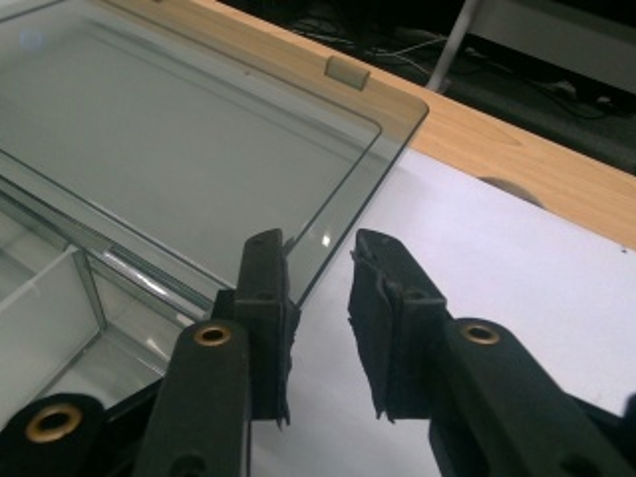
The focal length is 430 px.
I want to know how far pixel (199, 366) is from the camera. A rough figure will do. 0.06 m.
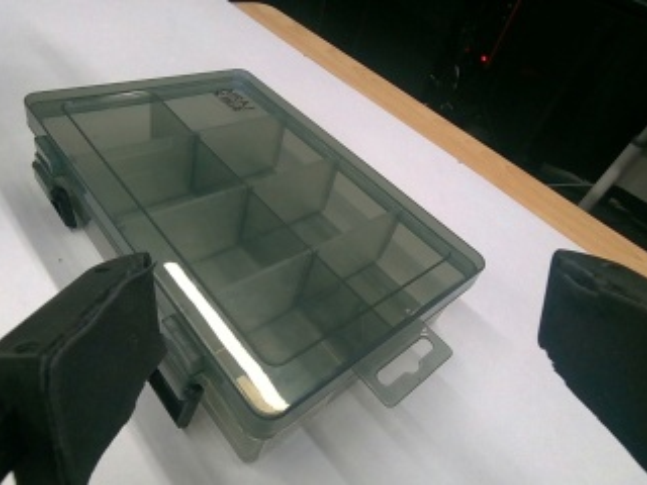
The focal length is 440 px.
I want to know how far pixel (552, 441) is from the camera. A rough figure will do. 0.20 m.
